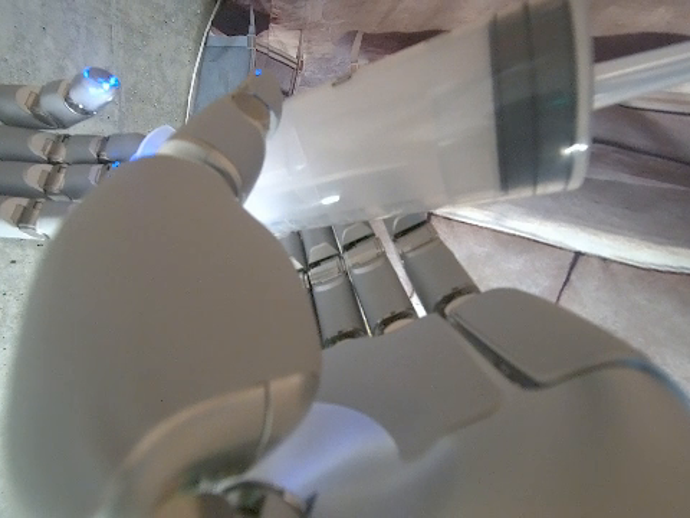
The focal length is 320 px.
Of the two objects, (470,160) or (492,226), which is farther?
(492,226)

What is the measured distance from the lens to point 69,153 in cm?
16.6

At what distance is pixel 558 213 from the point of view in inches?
16.78

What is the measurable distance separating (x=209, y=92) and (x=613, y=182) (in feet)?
2.66

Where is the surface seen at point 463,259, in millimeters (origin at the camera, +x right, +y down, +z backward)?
(176, 2, -501)

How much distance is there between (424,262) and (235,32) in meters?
0.86

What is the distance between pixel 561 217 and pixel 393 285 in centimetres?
39.9

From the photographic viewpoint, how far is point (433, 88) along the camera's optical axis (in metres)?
0.10

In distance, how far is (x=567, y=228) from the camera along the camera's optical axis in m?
0.42

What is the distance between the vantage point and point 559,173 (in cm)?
9.1

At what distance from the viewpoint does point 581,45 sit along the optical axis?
85 mm

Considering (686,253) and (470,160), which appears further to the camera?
(686,253)

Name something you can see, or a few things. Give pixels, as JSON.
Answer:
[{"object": "clear barrel", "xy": [443, 123]}]

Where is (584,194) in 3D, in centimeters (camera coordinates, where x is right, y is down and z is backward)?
(28.7, -7.0, -41.6)

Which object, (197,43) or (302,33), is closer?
(302,33)

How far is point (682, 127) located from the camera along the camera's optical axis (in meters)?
0.40

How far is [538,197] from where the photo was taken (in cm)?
43.6

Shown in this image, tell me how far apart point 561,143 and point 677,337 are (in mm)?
459
